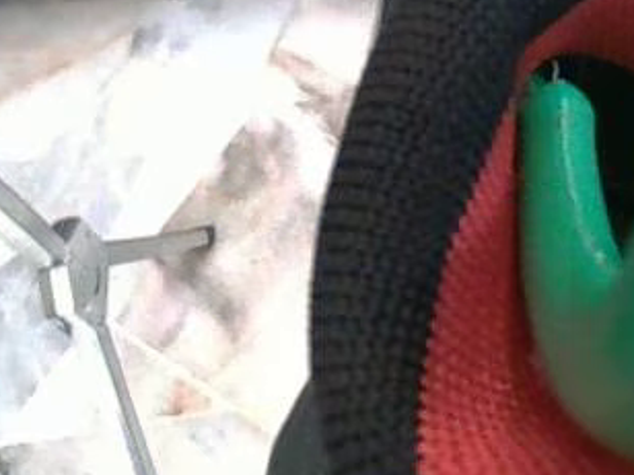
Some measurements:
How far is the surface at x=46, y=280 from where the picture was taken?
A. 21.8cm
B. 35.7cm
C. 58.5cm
C
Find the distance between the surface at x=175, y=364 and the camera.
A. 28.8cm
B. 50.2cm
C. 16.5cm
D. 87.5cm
D
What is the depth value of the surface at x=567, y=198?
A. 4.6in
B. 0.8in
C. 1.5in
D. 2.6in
D
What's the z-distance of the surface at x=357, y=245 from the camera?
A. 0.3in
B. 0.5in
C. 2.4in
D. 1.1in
C
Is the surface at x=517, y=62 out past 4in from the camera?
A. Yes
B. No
B
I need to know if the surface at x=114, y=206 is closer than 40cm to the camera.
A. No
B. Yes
A
